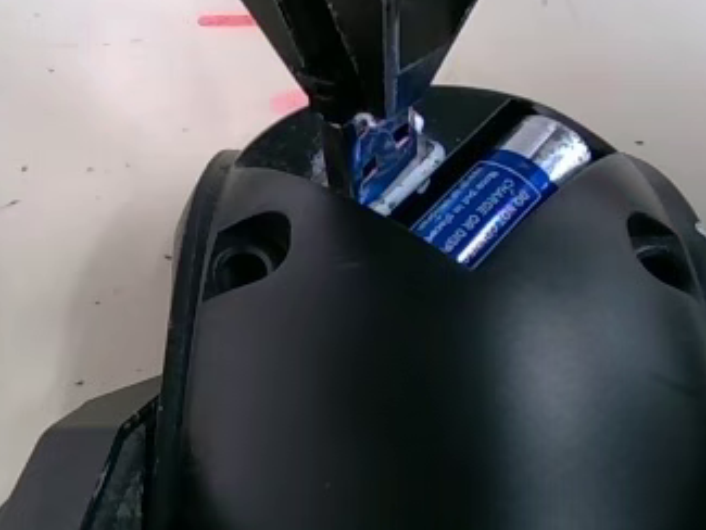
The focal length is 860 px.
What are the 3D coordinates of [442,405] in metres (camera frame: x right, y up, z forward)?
(0.008, -0.013, 0.075)

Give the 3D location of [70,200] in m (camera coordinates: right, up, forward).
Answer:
(-0.039, 0.009, 0.120)

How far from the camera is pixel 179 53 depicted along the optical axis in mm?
133

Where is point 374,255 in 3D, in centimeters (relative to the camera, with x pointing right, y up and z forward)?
(0.2, 0.1, 8.2)

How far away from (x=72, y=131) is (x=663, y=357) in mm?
89

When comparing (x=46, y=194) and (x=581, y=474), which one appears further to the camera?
(x=46, y=194)

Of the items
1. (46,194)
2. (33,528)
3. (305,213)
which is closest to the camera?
(33,528)

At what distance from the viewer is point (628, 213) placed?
0.09 m

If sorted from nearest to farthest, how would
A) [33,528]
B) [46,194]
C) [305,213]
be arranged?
[33,528]
[305,213]
[46,194]

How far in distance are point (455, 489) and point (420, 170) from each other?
0.121ft

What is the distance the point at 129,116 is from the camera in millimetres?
127

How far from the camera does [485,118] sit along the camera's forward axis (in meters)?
0.10

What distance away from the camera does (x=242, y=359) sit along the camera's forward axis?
78mm

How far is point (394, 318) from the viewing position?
7.9 centimetres

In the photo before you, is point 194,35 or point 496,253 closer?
point 496,253

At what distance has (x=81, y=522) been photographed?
6.4cm

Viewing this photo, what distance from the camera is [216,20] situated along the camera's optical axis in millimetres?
137

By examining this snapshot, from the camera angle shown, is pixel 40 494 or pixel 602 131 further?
pixel 602 131

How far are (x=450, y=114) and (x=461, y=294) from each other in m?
0.03

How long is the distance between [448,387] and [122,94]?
0.08 metres

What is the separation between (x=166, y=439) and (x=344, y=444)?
1.7cm

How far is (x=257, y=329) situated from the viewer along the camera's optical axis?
0.08 meters
